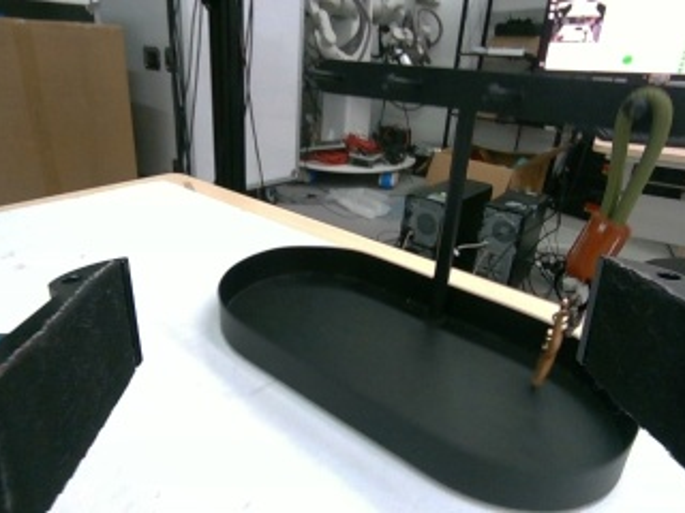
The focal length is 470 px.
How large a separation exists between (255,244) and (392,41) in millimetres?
2627

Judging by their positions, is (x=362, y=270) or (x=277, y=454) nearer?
(x=277, y=454)

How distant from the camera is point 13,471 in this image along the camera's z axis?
0.053 m

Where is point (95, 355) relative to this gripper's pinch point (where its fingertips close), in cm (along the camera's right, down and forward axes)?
(-4.1, 1.0, -3.9)

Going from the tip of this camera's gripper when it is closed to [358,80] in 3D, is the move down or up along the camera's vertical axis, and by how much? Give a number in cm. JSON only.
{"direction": "up", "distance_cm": 13.0}

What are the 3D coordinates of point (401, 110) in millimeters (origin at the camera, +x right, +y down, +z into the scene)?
(396, -1002, 3213)

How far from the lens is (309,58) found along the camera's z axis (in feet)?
8.377

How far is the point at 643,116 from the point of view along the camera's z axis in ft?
0.778

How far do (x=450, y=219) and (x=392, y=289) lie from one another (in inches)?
3.90

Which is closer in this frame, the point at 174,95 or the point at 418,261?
the point at 418,261

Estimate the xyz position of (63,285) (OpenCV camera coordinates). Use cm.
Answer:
(-4.7, 0.5, 7.4)

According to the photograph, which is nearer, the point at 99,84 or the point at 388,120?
the point at 99,84

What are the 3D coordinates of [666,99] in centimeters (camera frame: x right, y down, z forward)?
(15.2, -7.4, 22.9)

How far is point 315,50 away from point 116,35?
1096 millimetres

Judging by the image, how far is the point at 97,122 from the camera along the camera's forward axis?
72.01 inches

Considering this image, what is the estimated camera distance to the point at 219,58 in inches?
51.30

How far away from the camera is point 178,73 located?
6.048 feet

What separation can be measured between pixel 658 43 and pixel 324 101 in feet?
6.093

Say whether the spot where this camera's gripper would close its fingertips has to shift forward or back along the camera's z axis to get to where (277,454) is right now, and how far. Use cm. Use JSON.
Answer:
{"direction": "forward", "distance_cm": 13.8}

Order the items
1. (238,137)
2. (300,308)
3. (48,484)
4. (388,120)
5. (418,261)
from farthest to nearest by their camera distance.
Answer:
(388,120)
(238,137)
(418,261)
(300,308)
(48,484)

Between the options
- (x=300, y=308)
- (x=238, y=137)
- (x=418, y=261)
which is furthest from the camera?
(x=238, y=137)

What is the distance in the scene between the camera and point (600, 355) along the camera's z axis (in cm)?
8.9

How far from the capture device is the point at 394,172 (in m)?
2.942

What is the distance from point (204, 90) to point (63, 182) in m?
0.686

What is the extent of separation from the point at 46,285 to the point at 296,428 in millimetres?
274

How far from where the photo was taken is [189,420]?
26.5cm

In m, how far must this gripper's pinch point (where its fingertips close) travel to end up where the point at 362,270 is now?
0.313
